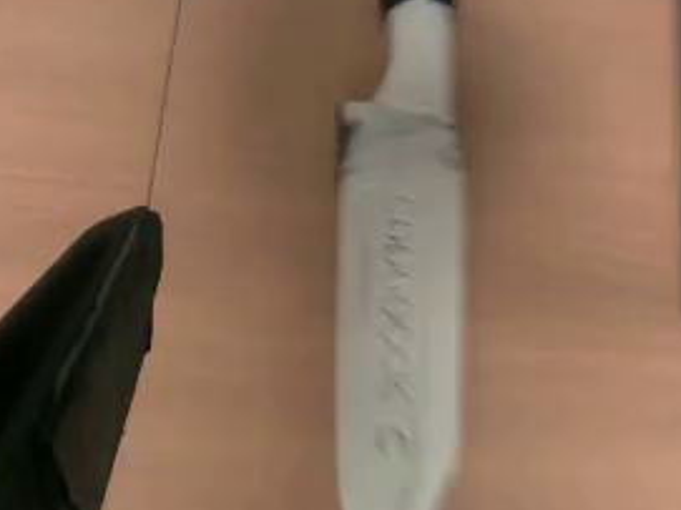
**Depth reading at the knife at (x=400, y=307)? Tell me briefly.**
Roughly 28.4 cm from the viewpoint.

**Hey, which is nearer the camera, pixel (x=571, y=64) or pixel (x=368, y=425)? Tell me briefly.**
Should be pixel (x=368, y=425).

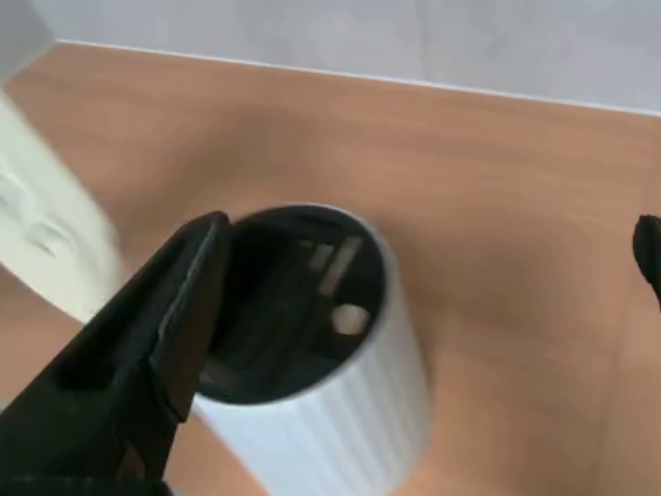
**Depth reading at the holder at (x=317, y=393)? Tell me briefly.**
Roughly 29.1 cm from the viewpoint.

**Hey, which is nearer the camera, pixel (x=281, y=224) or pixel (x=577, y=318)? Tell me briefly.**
Should be pixel (x=281, y=224).

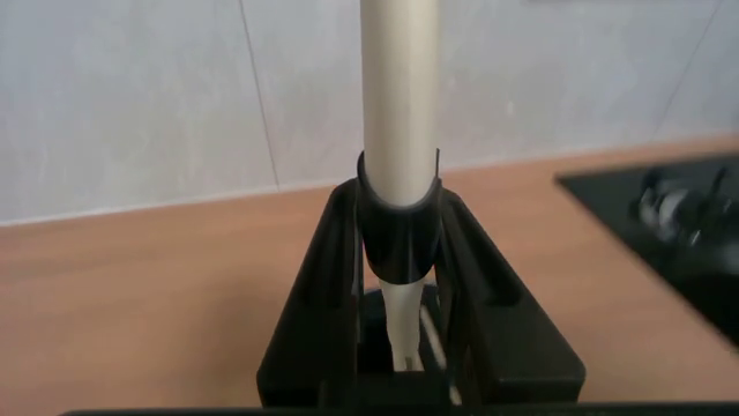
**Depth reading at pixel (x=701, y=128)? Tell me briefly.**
Roughly 84.8 cm from the viewpoint.

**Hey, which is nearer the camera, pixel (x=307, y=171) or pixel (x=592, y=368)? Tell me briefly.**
Should be pixel (x=592, y=368).

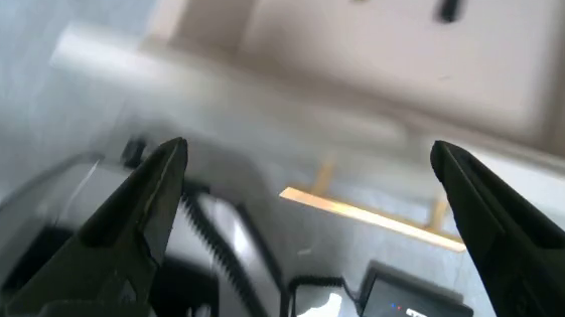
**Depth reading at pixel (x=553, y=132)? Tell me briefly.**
Roughly 31.7 cm from the viewpoint.

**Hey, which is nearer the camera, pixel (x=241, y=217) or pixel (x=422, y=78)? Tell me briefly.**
Should be pixel (x=422, y=78).

